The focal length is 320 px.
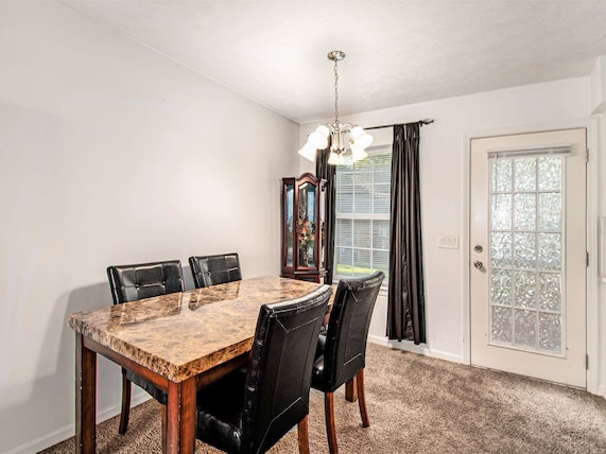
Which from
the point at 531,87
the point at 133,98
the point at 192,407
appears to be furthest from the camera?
the point at 531,87

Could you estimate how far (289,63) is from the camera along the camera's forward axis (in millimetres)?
2466

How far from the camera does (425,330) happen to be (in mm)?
3143

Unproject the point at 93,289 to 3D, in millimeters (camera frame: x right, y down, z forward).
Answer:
(-1333, 397, 2059)

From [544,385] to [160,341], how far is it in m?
3.03

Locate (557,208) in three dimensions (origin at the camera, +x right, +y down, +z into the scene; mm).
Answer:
(2187, -159, 2635)

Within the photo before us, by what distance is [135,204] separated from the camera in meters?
2.28

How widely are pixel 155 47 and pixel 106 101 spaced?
578mm

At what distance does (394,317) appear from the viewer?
3.24 metres

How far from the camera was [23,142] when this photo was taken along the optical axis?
5.83 ft

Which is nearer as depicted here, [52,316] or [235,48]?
[52,316]

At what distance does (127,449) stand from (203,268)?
1.15 m

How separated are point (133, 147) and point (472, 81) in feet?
9.21

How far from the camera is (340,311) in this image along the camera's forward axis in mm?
1674

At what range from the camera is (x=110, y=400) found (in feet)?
7.07

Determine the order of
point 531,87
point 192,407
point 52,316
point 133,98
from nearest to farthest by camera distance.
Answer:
point 192,407, point 52,316, point 133,98, point 531,87

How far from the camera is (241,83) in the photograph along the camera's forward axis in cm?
289

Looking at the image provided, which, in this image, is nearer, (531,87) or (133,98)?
(133,98)

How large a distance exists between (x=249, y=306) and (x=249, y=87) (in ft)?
6.98

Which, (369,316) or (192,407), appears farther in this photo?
(369,316)

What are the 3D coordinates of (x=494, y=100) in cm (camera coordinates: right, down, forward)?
(177, -118, 287)

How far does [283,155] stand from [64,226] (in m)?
2.37

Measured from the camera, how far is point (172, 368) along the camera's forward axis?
1051 millimetres
